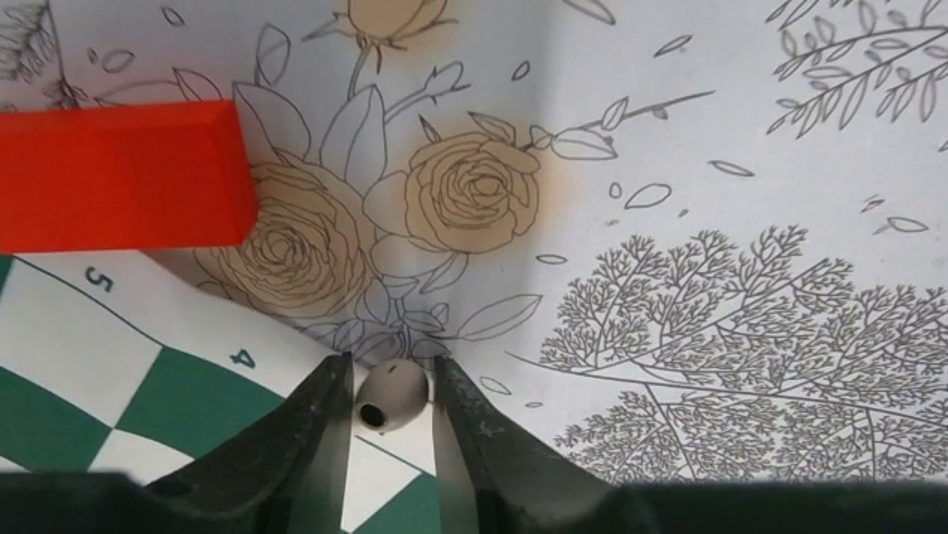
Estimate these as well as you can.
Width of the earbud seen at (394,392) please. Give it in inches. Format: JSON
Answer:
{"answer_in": 0.6}
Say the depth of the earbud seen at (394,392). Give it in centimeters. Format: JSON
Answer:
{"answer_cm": 14.2}
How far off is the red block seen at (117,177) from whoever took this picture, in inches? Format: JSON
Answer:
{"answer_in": 4.5}
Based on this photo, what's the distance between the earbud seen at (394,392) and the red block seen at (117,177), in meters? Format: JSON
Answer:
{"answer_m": 0.071}
